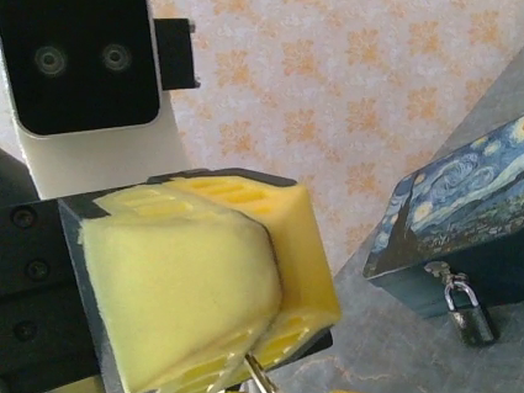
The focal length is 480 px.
> Once the photo is flipped left to right, which side of the frame holds the blue Starry Night box @ <507, 208>, right or left?
left
> Which of the image's two halves, right or left, should you print if you want the blue Starry Night box @ <507, 208> in the print?
right
